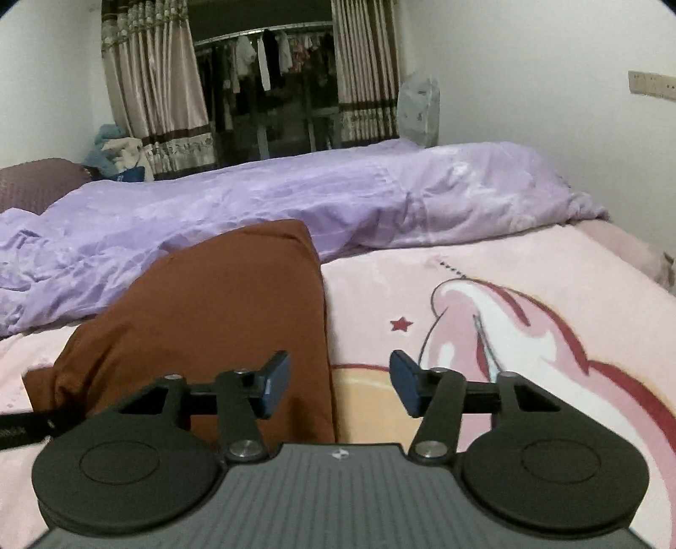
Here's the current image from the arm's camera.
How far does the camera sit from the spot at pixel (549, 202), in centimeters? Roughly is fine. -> About 57 centimeters from the camera.
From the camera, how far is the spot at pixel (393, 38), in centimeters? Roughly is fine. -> I'd say 195 centimeters.
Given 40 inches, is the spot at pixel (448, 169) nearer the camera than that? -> Yep
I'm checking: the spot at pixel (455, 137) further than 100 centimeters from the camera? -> Yep
